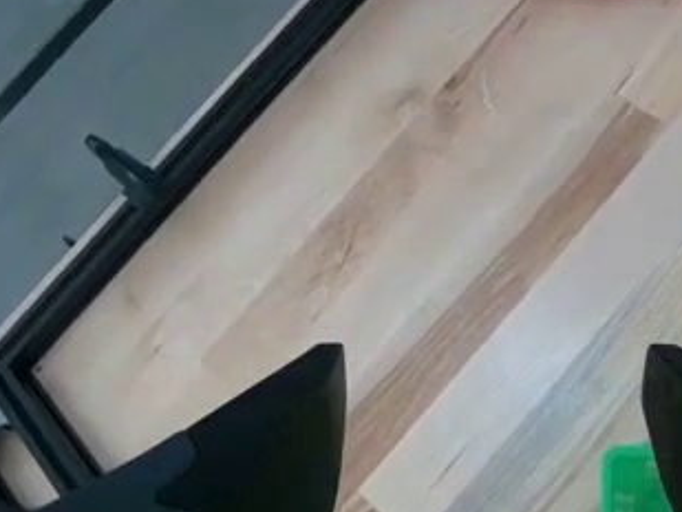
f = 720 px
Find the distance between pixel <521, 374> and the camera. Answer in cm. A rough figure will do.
It's roughly 38 centimeters from the lens.
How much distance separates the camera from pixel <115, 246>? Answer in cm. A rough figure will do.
Roughly 49 centimeters.
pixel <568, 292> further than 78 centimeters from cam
nope
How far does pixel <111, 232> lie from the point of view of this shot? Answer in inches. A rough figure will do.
About 19 inches.
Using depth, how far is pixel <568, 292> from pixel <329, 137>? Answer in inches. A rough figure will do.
Somewhere around 7 inches.
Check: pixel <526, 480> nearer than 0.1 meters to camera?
nope
